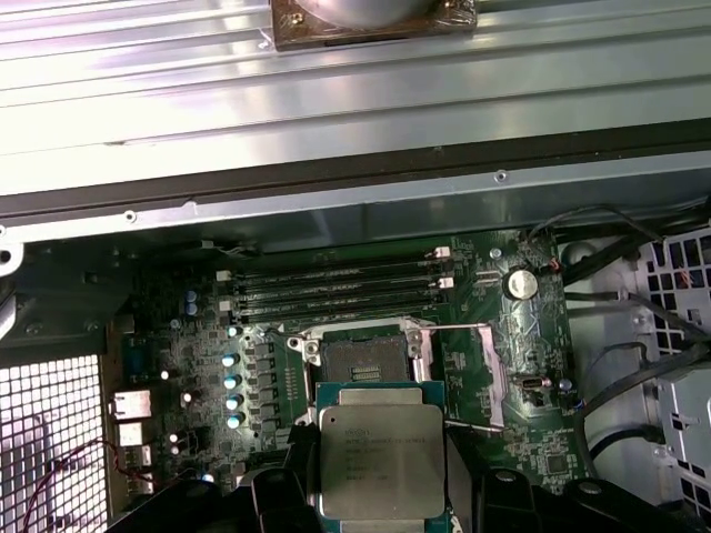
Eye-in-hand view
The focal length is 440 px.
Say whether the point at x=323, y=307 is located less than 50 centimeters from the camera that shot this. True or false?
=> True
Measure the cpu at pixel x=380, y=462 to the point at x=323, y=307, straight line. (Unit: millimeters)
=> 165 millimeters
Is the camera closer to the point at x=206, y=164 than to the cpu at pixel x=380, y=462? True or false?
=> False
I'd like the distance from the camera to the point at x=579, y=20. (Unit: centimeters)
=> 33.1 centimeters
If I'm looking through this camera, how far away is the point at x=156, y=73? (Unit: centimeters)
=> 33.9 centimeters
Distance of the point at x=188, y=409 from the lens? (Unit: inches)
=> 11.9 inches
